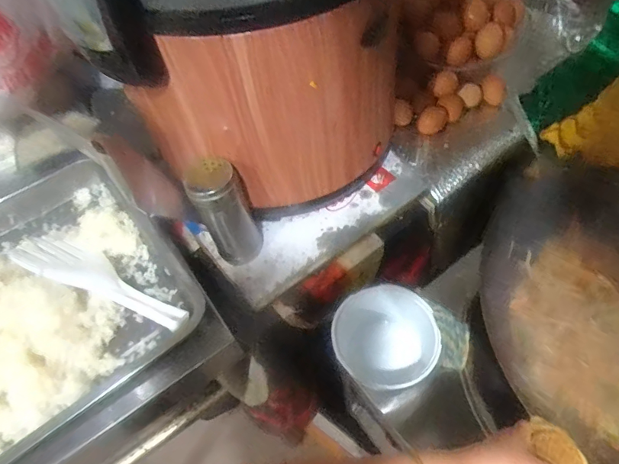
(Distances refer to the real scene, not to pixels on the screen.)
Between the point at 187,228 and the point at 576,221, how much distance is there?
22.26 inches

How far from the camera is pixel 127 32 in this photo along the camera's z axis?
17.24 inches

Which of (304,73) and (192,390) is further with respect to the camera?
(192,390)

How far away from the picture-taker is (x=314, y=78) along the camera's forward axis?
483 mm

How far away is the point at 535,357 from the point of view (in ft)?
1.59

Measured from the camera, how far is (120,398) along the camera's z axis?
1.712 ft

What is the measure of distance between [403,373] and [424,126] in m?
0.41

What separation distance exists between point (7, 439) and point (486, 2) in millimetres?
898

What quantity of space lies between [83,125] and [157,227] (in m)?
0.30

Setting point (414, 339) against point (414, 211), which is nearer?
point (414, 339)

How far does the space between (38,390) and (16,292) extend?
0.422ft

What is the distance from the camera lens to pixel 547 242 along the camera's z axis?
57.2 centimetres

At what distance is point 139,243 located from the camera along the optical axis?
644 millimetres

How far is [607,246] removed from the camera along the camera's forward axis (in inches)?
21.45

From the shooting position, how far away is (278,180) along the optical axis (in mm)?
593

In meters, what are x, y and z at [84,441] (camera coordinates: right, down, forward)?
(-0.245, 0.230, 0.503)

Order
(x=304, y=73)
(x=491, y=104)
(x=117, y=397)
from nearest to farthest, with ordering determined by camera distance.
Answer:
(x=304, y=73), (x=117, y=397), (x=491, y=104)

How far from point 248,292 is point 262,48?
324 millimetres

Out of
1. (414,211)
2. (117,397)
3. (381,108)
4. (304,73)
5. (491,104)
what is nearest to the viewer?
(304,73)

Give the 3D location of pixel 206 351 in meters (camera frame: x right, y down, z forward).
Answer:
(-0.124, 0.145, 0.542)

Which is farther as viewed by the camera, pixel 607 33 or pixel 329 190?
pixel 607 33

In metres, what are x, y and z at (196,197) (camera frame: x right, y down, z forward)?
(-0.134, -0.042, 0.538)

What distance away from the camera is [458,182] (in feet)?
2.28
